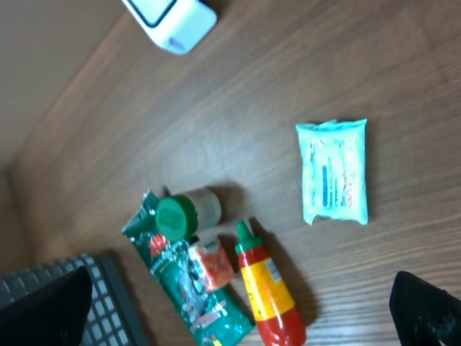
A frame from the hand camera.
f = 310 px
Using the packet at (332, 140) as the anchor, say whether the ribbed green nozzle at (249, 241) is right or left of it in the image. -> left
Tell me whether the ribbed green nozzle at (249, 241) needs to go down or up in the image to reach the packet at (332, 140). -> up
